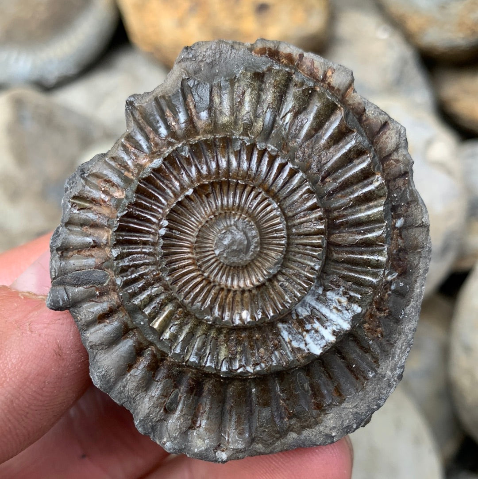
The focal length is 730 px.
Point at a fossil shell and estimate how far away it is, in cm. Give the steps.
Location: (246, 253)
Opposite edges: (220, 460), (271, 43)
Size in pixels = √((271 - 220)² + (460 - 43)²) = 420 px
Real size ≈ 6.2 cm
Distance = focal length × real size / size in pixels = 730 × 6.2 / 420 = 10.8 cm
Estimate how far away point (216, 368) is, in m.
0.108
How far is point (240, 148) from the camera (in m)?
0.105
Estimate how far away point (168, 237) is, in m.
0.105
